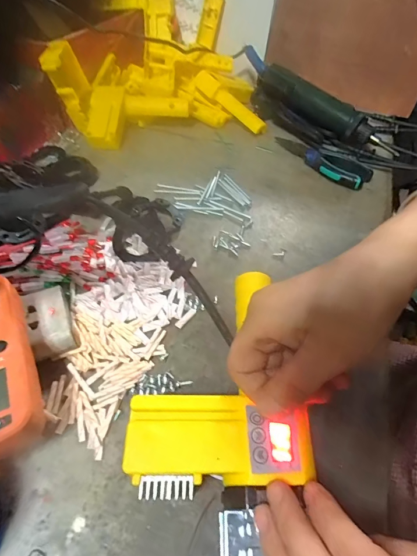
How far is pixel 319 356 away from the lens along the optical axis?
173 mm

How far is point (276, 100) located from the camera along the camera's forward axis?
0.56m

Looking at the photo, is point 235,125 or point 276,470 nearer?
point 276,470

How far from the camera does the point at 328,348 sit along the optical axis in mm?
173

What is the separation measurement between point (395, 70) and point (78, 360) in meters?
0.67

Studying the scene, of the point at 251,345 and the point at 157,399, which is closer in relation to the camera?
the point at 251,345

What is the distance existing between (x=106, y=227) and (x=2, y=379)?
0.21 m

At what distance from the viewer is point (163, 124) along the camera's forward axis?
1.847ft

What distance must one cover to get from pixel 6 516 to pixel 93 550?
62mm

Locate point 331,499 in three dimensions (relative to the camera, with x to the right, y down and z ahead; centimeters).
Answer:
(6.2, 11.1, 16.4)

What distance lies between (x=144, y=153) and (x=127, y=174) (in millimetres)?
65

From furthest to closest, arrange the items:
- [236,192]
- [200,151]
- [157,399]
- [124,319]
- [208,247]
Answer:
[200,151] → [236,192] → [208,247] → [124,319] → [157,399]

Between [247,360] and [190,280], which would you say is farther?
[190,280]

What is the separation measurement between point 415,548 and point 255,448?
8.9cm

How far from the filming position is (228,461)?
191 mm

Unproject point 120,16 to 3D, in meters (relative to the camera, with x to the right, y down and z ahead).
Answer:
(-0.155, -0.462, 0.588)

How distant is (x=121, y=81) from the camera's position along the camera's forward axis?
22.74 inches

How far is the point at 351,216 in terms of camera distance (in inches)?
16.21

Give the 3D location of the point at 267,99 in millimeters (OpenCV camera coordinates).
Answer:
(104, -318, 585)

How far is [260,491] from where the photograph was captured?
0.604 feet

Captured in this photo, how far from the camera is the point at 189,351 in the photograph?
0.958 ft

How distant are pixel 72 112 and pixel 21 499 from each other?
19.10 inches

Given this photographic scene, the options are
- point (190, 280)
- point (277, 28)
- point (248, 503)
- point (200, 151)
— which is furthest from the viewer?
point (277, 28)
